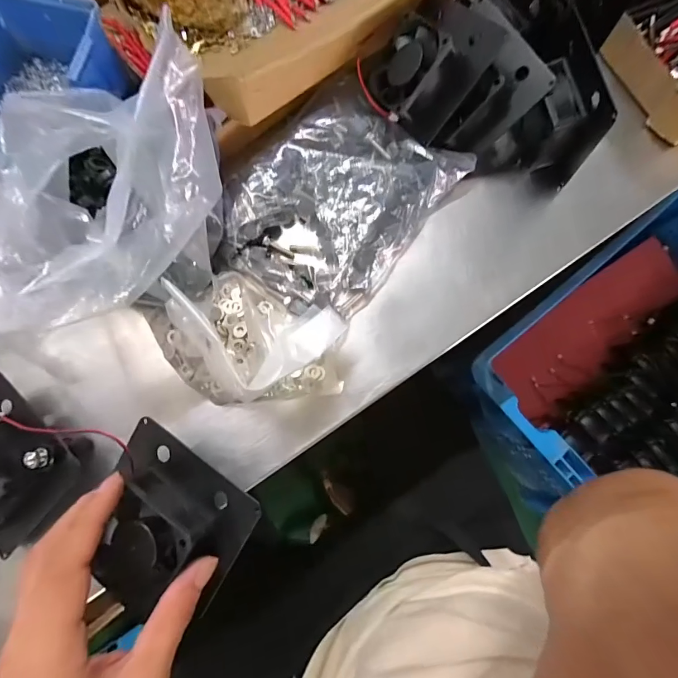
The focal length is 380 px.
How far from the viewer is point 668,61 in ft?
1.148

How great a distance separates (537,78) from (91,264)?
0.338m

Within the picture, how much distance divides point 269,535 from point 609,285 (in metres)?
0.744

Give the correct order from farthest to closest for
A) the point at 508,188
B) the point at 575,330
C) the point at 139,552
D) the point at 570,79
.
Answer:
the point at 575,330, the point at 508,188, the point at 570,79, the point at 139,552

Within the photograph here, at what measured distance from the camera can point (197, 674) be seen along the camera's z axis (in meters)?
0.458

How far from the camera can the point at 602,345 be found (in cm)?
69.2

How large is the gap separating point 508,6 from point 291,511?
92.8 centimetres

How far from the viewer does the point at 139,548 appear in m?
0.219

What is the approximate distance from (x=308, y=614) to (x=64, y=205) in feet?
2.054

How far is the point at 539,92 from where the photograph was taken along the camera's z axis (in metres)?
0.291

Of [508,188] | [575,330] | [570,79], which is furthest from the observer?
[575,330]

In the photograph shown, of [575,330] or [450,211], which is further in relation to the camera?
[575,330]

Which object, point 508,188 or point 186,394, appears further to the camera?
point 508,188

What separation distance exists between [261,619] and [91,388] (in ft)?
1.461

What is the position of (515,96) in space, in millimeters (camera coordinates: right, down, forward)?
(141, -194, 303)

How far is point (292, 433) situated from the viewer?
0.298m

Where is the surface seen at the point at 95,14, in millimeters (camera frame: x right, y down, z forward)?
(-189, -251, 289)

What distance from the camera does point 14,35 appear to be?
336 millimetres

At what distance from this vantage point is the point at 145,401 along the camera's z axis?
11.66 inches

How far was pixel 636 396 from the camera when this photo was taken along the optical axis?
608 mm

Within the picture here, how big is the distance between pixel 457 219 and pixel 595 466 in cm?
50.8

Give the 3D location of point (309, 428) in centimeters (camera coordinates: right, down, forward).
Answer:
(-2.3, 7.0, 29.7)

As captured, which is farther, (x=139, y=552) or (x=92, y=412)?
(x=92, y=412)
